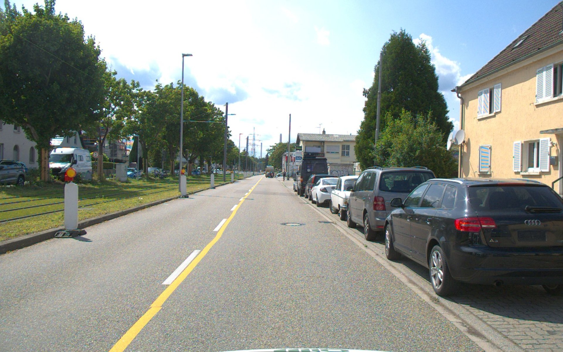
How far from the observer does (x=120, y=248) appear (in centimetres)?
950

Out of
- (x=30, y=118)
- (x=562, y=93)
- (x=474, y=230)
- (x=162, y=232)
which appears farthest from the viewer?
(x=30, y=118)

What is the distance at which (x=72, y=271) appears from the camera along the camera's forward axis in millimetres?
7363

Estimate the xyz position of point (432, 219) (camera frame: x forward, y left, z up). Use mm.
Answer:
(6541, -2022, -606)

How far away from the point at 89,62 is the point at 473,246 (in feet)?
103

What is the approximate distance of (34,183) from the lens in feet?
95.3

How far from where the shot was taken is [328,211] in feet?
62.6

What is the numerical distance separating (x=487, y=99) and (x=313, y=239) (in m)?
17.7

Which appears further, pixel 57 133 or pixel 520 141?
pixel 57 133

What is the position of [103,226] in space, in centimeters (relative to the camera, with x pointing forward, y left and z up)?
(1319, 507, -141)

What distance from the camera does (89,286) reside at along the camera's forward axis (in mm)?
6420

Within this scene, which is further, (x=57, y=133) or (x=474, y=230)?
(x=57, y=133)

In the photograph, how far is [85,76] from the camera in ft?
101

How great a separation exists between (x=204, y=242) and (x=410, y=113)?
104ft

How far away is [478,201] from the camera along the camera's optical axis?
5585 mm

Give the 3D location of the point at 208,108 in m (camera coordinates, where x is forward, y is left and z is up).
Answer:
(75.42, 12.46, 9.85)

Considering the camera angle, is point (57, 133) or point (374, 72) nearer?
point (57, 133)

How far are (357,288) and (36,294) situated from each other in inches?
164

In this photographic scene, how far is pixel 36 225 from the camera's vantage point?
11879 millimetres

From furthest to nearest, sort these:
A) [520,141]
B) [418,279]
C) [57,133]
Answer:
1. [57,133]
2. [520,141]
3. [418,279]

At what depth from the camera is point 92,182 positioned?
121 feet

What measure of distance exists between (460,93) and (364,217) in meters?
19.7

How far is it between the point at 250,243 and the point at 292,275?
3203mm
